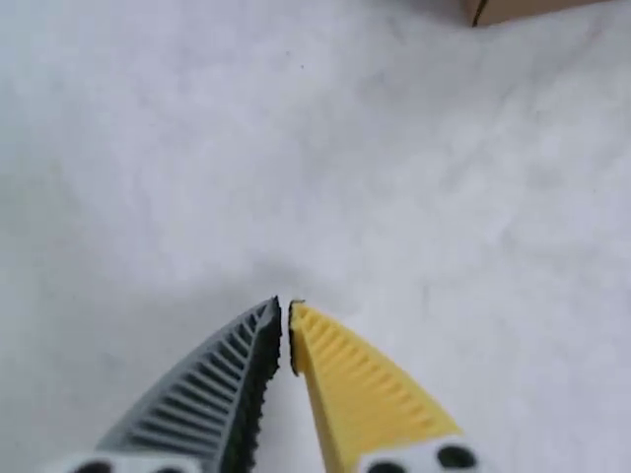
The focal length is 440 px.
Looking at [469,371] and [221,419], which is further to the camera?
[469,371]

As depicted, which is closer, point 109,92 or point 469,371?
point 469,371

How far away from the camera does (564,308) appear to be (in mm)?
135

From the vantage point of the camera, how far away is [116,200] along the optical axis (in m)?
0.150

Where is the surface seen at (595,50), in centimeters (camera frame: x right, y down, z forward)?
(9.3, -6.3, 14.9)

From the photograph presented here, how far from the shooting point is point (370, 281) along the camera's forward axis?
5.48 inches

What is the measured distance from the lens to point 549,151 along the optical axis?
14.4 centimetres

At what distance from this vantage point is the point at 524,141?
14.5 centimetres

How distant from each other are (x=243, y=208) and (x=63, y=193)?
62 millimetres

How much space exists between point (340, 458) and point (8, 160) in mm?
151

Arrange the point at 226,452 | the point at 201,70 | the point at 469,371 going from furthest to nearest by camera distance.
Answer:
1. the point at 201,70
2. the point at 469,371
3. the point at 226,452

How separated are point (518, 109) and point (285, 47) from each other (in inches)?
3.21

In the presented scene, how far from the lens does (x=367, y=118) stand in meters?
0.150

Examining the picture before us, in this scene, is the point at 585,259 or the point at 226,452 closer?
the point at 226,452

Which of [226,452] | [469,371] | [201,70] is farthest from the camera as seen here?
[201,70]

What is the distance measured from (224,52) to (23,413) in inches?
5.33

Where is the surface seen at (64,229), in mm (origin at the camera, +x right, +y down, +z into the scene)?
(-84, -3, 149)

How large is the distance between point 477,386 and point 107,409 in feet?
0.366

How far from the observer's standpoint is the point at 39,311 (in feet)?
0.474

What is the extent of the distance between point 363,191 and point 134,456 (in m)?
0.098

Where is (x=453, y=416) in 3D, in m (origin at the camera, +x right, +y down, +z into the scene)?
(0.040, 0.052, 0.130)

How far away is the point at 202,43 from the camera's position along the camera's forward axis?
15.9cm

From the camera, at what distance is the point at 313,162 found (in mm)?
148
